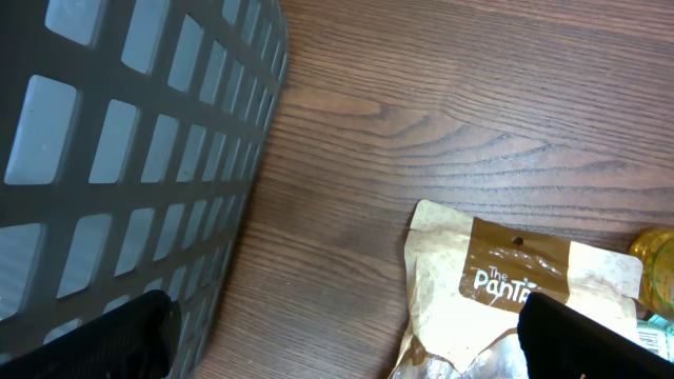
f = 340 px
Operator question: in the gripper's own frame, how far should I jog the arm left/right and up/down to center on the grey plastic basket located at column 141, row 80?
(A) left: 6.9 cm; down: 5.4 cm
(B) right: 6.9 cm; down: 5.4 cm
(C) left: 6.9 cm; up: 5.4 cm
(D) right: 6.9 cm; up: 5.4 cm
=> C
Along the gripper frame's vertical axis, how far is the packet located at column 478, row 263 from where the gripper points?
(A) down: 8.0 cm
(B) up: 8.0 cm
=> A
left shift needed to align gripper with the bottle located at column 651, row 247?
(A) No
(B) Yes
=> A
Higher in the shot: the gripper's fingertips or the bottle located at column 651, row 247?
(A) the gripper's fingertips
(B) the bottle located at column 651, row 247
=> B
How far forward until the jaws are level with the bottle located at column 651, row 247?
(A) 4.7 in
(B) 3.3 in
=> A
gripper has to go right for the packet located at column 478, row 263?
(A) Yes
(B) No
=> A
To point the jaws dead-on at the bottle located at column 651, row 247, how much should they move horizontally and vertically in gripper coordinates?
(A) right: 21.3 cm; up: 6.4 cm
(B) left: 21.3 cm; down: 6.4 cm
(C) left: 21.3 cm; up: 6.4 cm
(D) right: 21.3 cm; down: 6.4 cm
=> D
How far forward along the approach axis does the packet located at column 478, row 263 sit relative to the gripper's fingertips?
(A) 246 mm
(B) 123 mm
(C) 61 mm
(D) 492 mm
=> B
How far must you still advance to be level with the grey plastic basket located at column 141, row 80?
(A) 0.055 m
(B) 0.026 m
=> A
